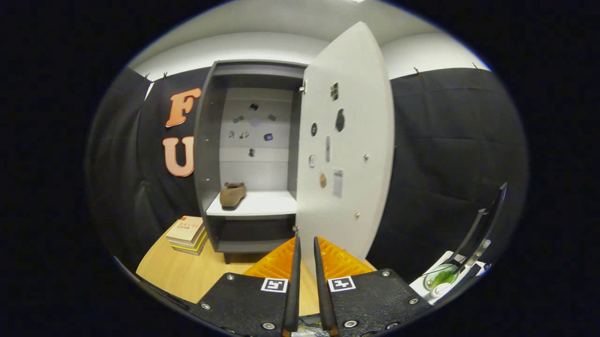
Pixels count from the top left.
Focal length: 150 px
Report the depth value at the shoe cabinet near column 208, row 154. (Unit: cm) 49.4 centimeters
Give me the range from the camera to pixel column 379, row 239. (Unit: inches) 43.2 inches
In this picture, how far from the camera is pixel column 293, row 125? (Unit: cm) 68.4 centimeters
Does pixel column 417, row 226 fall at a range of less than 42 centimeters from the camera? nope
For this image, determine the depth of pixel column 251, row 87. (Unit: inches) 24.5 inches
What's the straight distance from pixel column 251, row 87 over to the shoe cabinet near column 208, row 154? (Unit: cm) 45.0 centimeters
